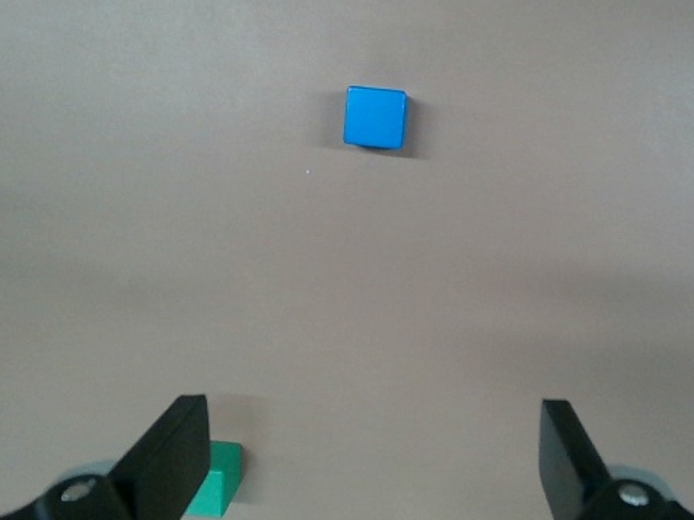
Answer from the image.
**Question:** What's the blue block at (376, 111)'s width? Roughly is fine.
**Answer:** 49 mm

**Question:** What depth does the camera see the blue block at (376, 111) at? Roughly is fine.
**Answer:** 479 mm

